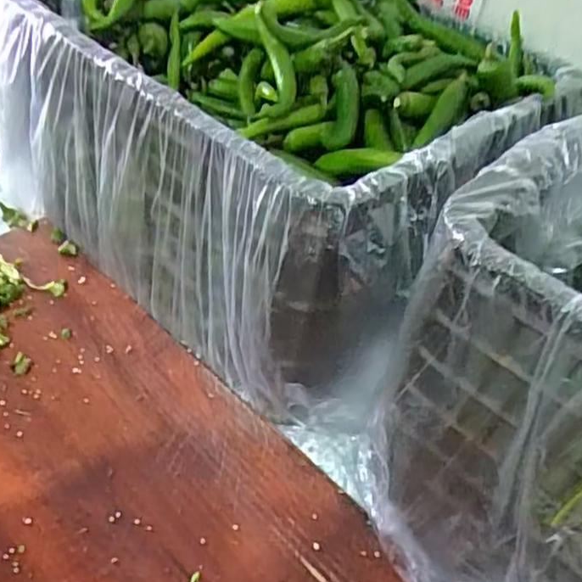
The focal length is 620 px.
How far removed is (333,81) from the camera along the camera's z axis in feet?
1.902

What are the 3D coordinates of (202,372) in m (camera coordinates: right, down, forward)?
(-0.090, 0.082, 0.611)

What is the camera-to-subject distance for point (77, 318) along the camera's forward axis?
632 millimetres

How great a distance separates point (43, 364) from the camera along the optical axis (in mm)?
587

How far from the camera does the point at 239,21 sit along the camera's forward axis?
1.908ft

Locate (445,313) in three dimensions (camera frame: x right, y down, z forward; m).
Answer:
(0.095, 0.015, 0.390)

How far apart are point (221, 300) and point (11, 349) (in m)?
0.218

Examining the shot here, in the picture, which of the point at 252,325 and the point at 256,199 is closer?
the point at 256,199

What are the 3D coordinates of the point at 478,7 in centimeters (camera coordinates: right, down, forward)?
(19.3, -29.3, 69.0)

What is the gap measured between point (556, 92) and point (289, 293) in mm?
304

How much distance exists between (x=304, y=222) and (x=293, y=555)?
0.269 m

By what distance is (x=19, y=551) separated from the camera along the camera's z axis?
1.495 ft

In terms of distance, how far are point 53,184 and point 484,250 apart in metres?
0.475

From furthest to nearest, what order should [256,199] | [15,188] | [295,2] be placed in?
[15,188] > [295,2] > [256,199]

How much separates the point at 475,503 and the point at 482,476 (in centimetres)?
2.8

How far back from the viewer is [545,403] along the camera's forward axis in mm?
368

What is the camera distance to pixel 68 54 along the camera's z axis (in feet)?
1.734

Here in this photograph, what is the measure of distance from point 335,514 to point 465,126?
1.074ft

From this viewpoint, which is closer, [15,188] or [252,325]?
[252,325]

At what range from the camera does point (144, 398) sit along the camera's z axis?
57.7 cm

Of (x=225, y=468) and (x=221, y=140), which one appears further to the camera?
(x=225, y=468)

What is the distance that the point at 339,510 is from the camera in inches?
20.53

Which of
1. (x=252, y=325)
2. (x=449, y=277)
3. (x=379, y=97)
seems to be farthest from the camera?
(x=379, y=97)
